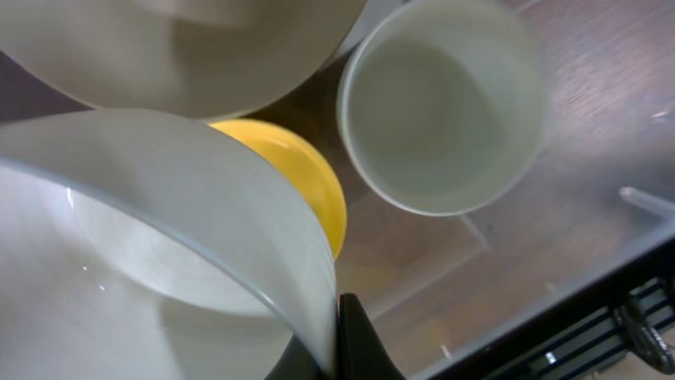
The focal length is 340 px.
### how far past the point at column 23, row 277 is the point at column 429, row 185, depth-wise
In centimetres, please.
4

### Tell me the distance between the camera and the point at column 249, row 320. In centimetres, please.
13

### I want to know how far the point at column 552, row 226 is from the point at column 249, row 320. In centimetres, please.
26

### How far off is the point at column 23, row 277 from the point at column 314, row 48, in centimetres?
15

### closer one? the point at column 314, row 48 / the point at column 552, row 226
point at column 314, row 48

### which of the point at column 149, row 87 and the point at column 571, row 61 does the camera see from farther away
point at column 571, row 61

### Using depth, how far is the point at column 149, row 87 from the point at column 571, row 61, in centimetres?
28

